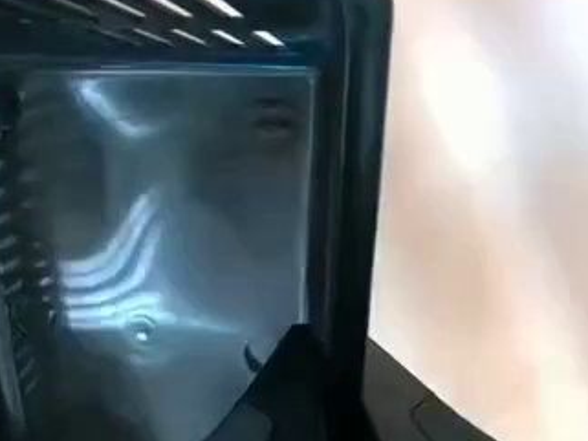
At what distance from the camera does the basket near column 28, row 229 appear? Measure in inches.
6.2in
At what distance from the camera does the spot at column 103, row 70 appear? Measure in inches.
6.1in
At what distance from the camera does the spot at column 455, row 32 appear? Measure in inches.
8.2in
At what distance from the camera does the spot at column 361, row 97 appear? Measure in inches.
2.4in
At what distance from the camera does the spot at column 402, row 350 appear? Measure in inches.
8.4in
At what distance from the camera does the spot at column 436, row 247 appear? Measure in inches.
8.3in
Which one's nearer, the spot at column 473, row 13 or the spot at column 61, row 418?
the spot at column 61, row 418
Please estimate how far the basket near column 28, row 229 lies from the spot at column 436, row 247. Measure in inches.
5.3in
